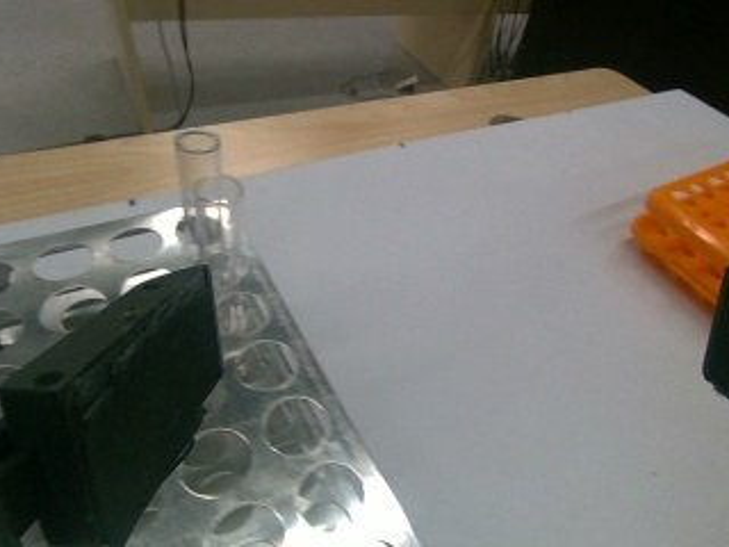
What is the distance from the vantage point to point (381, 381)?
24.6 centimetres

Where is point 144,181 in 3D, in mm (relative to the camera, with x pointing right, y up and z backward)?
(-155, 66, -366)

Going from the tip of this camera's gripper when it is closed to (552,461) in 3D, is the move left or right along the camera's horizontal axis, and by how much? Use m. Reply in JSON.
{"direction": "right", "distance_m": 0.068}

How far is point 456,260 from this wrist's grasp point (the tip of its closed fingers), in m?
0.206

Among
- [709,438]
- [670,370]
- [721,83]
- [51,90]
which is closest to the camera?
[709,438]

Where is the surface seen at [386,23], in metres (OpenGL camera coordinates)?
(0.107, 1.187, -2.345)

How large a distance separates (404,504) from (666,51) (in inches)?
52.56

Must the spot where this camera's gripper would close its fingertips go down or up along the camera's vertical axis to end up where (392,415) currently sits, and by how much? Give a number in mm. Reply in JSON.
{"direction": "down", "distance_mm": 65}

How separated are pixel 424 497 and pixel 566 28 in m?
1.439

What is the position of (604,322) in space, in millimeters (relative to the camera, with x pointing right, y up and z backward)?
(146, -30, -288)

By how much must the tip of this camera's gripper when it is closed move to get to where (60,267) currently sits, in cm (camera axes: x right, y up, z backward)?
(-12.5, 0.4, -7.1)

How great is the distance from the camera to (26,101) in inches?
63.03

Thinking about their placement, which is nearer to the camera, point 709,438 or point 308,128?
point 709,438

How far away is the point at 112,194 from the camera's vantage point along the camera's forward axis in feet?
1.155

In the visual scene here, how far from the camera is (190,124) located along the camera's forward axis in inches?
62.27

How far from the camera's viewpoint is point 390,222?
0.330 meters

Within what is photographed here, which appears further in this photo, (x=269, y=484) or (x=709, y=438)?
(x=709, y=438)

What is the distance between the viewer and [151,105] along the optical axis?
5.333ft

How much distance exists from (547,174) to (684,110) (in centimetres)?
25.1

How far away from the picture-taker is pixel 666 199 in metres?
0.302

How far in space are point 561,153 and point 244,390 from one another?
0.364 meters

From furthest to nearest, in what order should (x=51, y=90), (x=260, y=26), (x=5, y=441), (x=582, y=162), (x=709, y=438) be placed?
(x=260, y=26) > (x=51, y=90) > (x=582, y=162) > (x=709, y=438) > (x=5, y=441)

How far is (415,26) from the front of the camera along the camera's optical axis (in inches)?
80.98

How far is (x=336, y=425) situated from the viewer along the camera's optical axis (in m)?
0.151

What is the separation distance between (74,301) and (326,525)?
11.1cm

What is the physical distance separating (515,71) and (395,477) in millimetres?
1493

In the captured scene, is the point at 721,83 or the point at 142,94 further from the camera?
the point at 142,94
